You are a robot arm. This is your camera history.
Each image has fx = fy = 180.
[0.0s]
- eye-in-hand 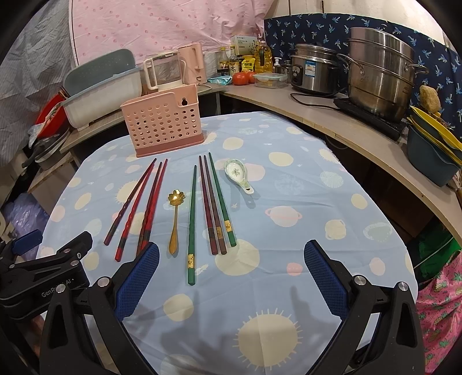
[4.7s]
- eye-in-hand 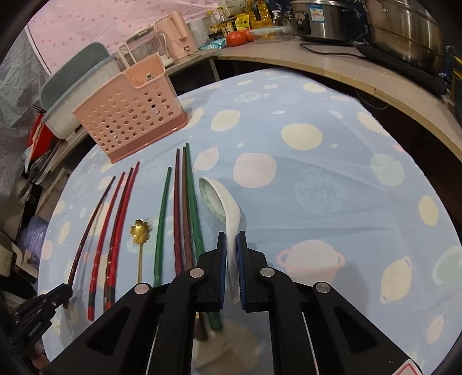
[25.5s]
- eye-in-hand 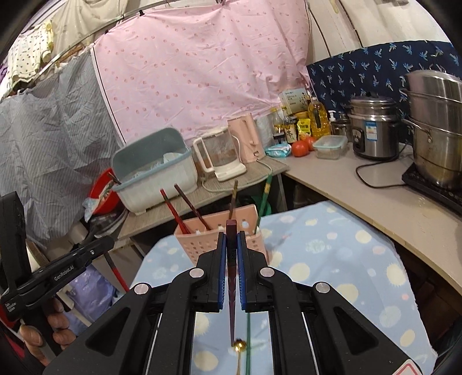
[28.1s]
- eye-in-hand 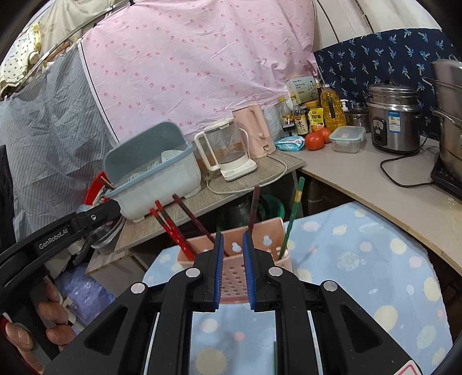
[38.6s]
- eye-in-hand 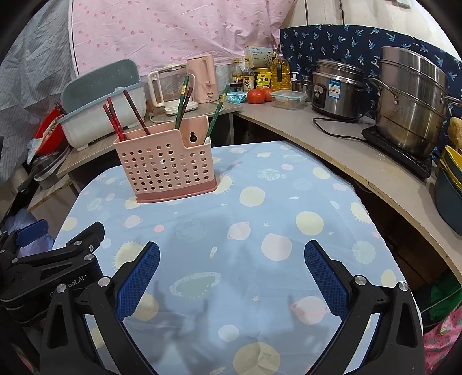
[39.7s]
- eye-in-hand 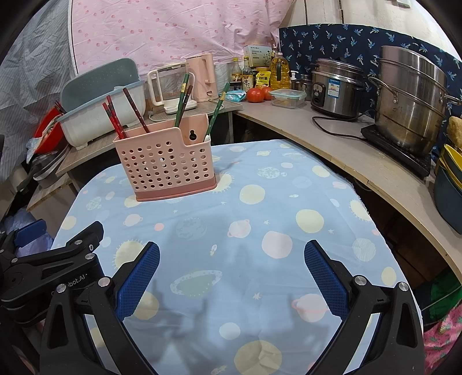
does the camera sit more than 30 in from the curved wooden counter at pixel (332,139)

No

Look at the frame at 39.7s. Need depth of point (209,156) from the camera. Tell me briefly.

13.1 in.

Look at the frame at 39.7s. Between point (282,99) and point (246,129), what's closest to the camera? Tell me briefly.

Closer: point (282,99)

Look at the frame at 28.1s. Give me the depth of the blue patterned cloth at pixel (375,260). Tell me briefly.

Roughly 10.4 in from the viewpoint.

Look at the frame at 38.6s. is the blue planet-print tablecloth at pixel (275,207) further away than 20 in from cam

No

